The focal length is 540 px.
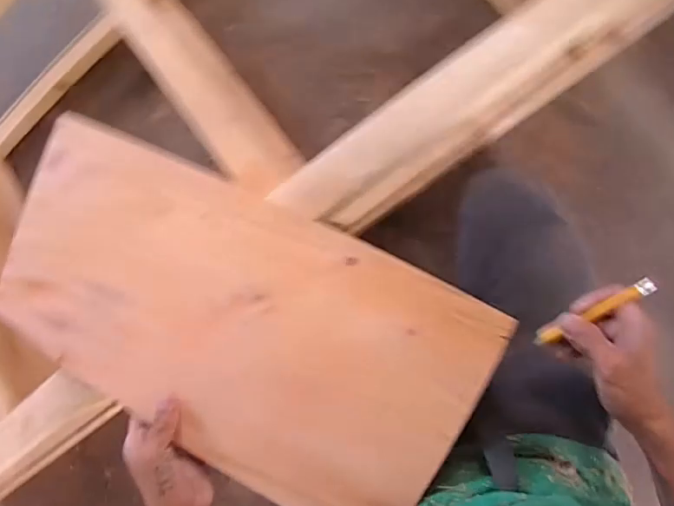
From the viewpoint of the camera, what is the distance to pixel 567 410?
18.17 inches

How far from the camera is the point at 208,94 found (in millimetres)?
549

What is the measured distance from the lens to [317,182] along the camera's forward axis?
0.483 metres

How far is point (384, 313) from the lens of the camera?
0.447 metres

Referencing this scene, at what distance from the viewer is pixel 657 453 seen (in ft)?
1.182

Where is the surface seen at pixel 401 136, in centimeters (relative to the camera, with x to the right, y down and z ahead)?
(5.9, -10.6, 47.5)

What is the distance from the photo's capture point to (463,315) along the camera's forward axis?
0.436 meters

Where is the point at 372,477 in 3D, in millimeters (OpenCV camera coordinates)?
(35, 196, 442)

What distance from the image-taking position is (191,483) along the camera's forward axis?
456 millimetres

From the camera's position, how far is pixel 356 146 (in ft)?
1.564

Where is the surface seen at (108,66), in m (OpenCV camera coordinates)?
(-0.389, -0.335, 0.834)

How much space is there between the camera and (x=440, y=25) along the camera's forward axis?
0.752 m
